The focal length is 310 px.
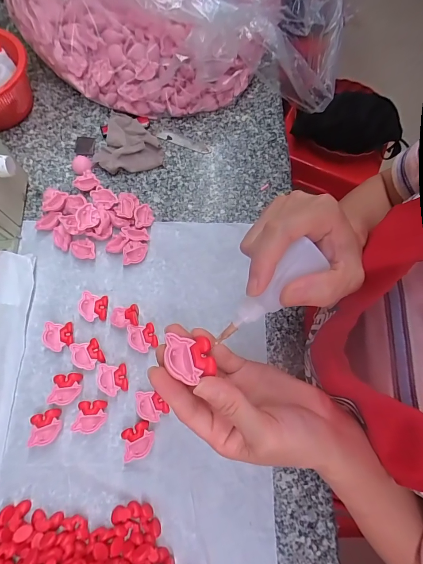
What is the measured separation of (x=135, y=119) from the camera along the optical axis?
0.48m

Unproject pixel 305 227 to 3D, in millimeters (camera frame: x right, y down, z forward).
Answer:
(57, -33, 189)

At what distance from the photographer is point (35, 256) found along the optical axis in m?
0.41

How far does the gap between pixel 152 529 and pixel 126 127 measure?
20.67 inches

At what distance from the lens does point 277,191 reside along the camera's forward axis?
470mm

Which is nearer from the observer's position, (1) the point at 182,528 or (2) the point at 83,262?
(1) the point at 182,528

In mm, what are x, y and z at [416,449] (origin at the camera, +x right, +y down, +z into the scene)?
(129, 105, 195)

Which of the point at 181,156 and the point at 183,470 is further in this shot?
the point at 181,156

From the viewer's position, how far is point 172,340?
217 millimetres

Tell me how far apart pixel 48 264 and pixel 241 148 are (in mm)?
333

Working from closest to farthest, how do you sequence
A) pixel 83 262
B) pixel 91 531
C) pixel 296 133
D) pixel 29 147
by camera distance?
pixel 91 531 → pixel 83 262 → pixel 29 147 → pixel 296 133

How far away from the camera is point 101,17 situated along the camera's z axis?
0.46 m

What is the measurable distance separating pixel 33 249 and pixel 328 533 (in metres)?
0.49

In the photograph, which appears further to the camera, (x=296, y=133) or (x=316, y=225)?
(x=296, y=133)

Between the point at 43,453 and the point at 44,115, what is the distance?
490 mm

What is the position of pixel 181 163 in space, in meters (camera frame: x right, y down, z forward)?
(-0.046, -0.183, 0.480)

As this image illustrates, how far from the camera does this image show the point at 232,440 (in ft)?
0.70

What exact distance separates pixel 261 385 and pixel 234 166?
35.7 centimetres

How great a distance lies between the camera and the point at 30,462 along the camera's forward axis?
338mm

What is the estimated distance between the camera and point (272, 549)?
324mm

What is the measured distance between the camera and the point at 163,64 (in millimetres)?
466

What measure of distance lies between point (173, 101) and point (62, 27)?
180mm

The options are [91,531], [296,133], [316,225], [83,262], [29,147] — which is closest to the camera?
[316,225]
